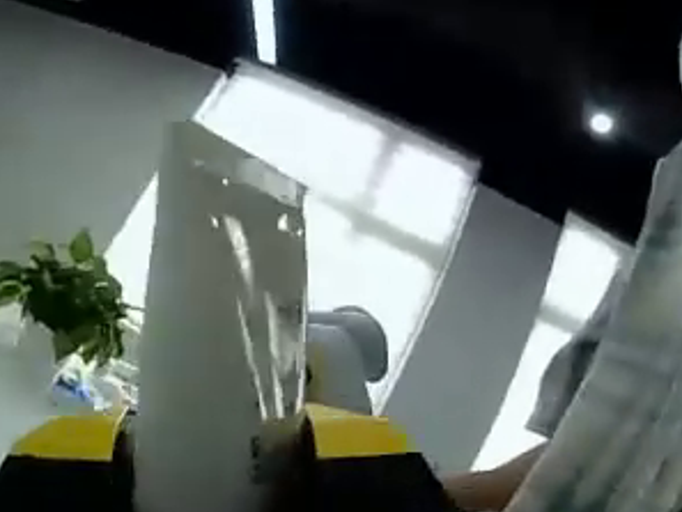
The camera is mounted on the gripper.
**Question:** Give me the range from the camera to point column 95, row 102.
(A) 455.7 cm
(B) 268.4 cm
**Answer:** (B)

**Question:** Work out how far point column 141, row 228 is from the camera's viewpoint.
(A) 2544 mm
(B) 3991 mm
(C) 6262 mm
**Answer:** (A)

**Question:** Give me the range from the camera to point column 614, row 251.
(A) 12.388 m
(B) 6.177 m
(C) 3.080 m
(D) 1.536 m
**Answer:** (C)

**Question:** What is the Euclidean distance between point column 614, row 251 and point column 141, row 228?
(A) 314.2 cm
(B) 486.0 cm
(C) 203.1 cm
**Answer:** (A)

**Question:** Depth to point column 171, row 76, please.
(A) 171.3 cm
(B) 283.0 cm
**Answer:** (B)

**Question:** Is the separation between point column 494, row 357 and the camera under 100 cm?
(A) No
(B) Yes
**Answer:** (A)

